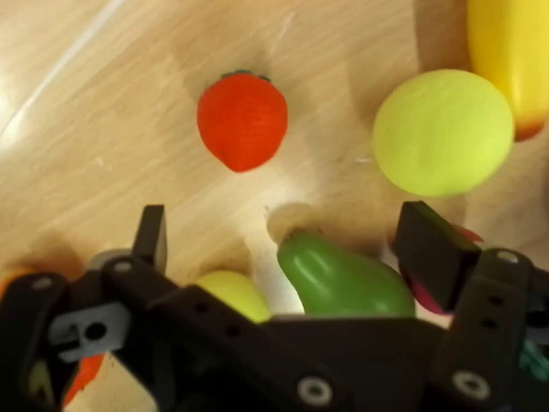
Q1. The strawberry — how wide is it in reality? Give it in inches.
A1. 1.7 inches

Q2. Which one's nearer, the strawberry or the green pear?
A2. The strawberry

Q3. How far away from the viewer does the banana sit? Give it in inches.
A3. 7.3 inches

